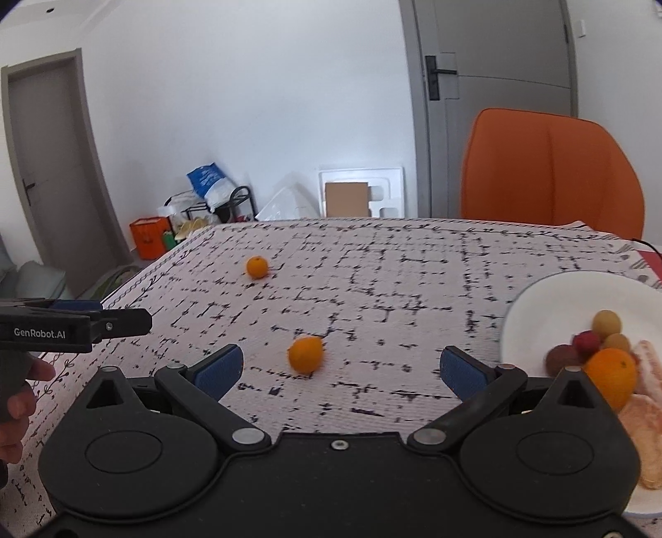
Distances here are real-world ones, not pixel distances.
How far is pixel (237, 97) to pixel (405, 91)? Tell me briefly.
Estimated: 96.9 centimeters.

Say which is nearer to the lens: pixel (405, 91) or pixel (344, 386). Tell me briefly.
Closer: pixel (344, 386)

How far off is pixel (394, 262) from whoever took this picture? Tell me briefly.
Estimated at 32.0 centimeters.

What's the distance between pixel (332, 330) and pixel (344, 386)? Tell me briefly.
Approximately 5.5 centimeters.

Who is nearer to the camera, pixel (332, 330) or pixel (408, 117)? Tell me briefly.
That would be pixel (332, 330).

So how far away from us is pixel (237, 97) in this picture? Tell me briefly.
Roughly 154.0 centimeters from the viewpoint.

